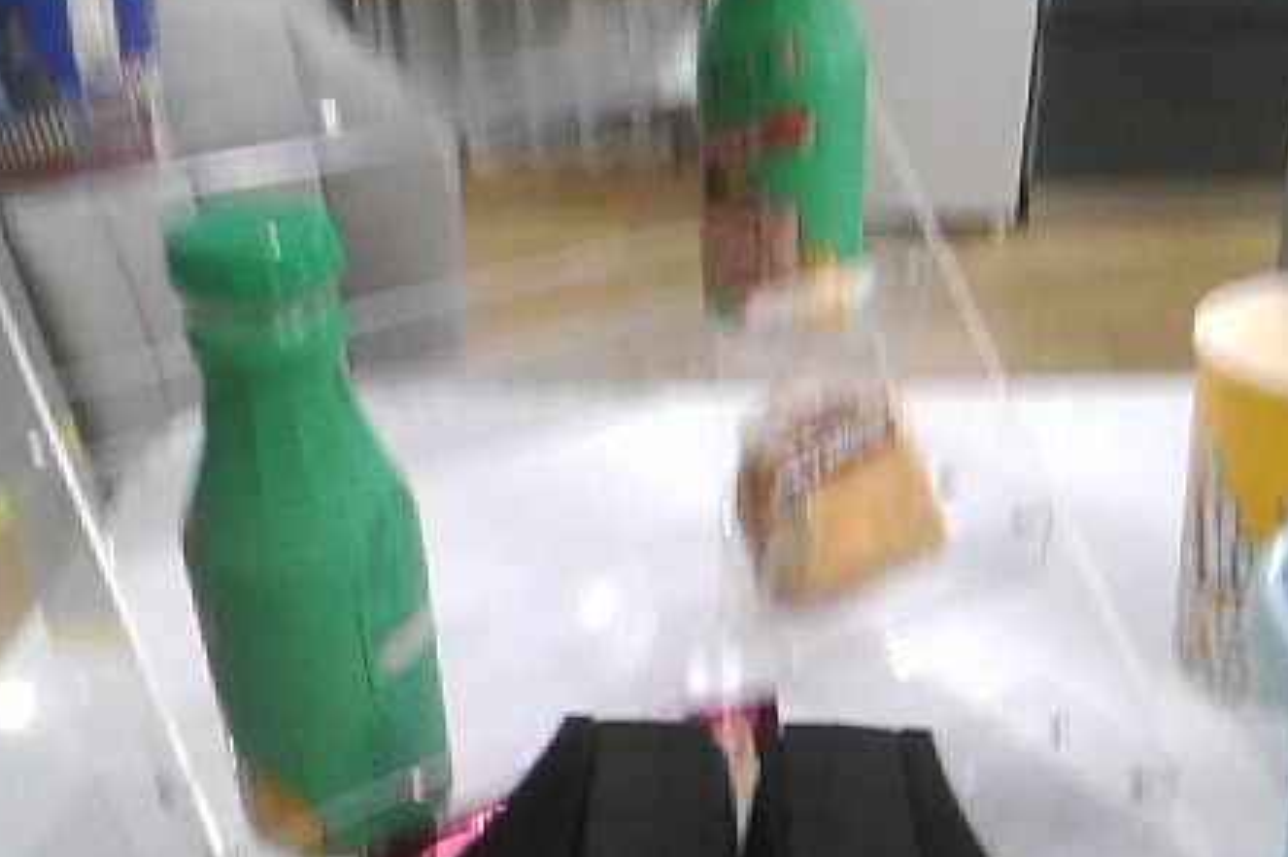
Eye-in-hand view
Operator: What's the green bottle at <301, 534>'s width?
Robot: 0.062 m
Operator: Let me know the length of the green bottle at <301, 534>.
Robot: 0.191 m
